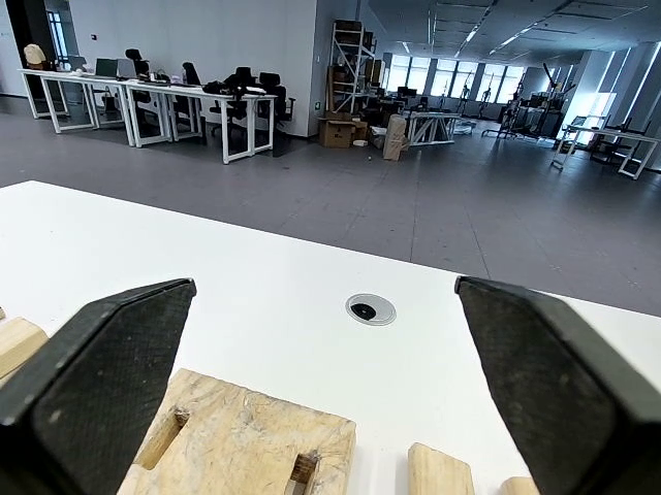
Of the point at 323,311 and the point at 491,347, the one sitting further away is the point at 323,311.
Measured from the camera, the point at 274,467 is 18.1 cm away.
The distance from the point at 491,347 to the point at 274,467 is 15.7 cm.
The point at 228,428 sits 19.9 cm from the camera.
